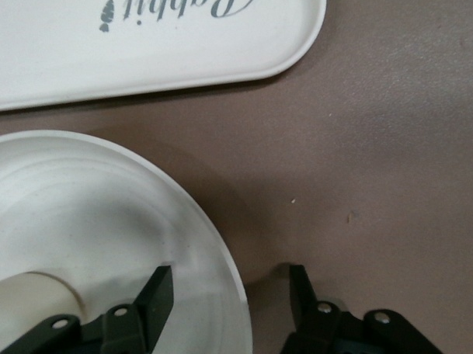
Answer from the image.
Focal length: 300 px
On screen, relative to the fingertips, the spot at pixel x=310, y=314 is lower.
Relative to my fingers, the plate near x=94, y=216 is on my left.
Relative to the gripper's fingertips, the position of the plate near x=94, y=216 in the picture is higher.
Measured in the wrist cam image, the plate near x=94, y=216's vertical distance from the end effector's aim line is 1.3 inches up.
